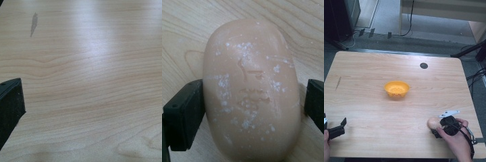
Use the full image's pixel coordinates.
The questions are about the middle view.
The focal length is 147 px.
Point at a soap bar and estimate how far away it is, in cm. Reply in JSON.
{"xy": [252, 88], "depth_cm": 8.0}
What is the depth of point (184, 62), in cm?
11.3
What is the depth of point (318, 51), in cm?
11.0
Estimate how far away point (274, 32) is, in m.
0.09
